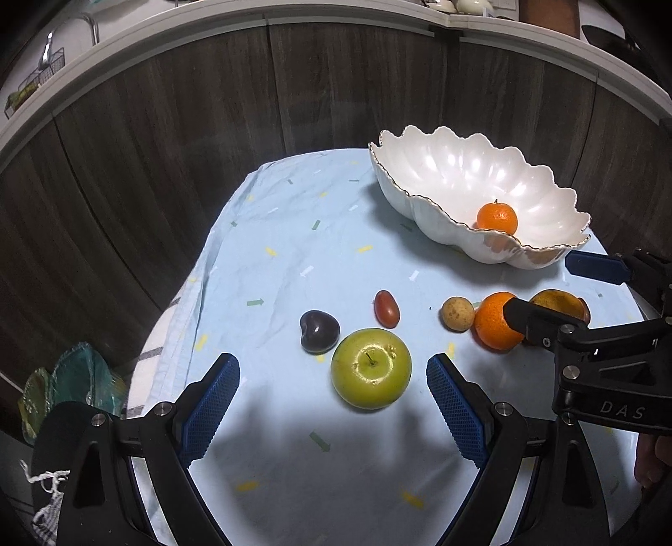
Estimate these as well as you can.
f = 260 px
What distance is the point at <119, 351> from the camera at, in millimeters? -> 536 millimeters.
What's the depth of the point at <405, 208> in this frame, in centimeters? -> 22.6 centimeters.
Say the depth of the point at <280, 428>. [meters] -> 0.146 meters.
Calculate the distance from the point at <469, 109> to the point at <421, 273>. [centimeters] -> 54.8 centimeters.
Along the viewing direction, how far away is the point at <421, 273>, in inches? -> 8.9 inches.
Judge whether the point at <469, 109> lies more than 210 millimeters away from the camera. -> Yes.
